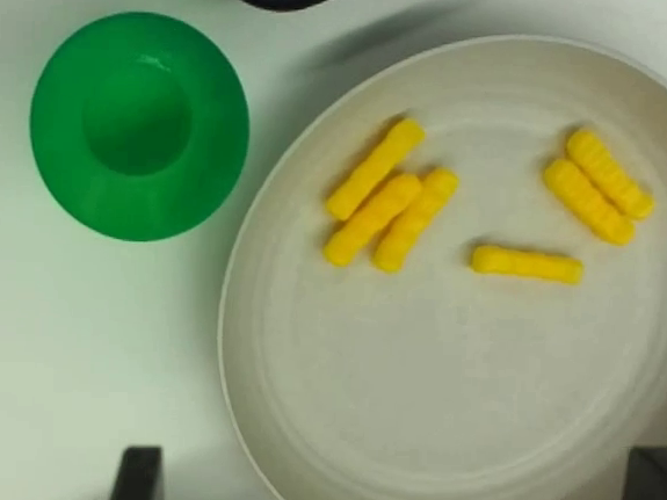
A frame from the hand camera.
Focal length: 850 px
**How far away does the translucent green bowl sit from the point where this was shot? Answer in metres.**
0.318 meters

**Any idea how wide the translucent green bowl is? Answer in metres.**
0.082 meters

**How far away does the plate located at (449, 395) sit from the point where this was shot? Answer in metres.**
0.430 meters

